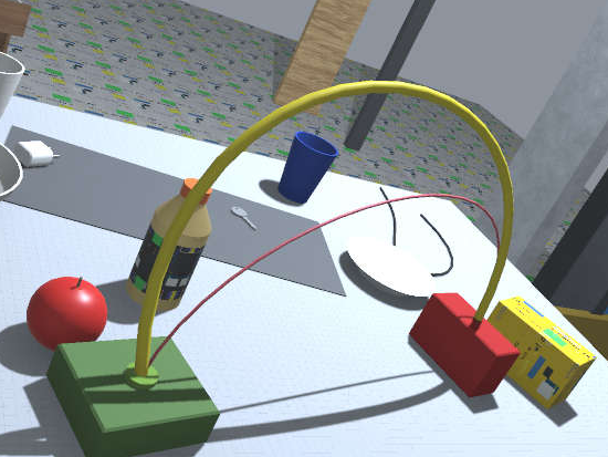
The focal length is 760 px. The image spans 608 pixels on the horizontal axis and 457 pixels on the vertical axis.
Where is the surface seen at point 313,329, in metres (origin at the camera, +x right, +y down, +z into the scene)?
(0.011, 0.121, 0.912)

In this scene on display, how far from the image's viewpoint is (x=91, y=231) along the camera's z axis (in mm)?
888

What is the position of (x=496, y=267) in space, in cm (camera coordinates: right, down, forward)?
(23.5, 4.7, 91.8)

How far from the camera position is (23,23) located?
2.458 metres

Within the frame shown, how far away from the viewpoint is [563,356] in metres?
0.967

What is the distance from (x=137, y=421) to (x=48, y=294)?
0.474 feet

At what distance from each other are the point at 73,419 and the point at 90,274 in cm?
22.6

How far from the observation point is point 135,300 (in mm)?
808

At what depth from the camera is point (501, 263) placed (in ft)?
2.998

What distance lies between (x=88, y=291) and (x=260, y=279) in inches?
12.22

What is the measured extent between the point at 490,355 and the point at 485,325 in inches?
2.22

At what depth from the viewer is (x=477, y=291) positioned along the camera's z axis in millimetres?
1223

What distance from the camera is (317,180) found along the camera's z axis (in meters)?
1.207

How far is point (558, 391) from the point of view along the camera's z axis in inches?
38.33

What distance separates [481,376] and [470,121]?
0.326 metres

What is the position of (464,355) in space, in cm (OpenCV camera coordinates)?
(19.9, 15.7, 93.3)

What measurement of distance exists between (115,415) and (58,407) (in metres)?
0.067

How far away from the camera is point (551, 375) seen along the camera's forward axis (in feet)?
3.213
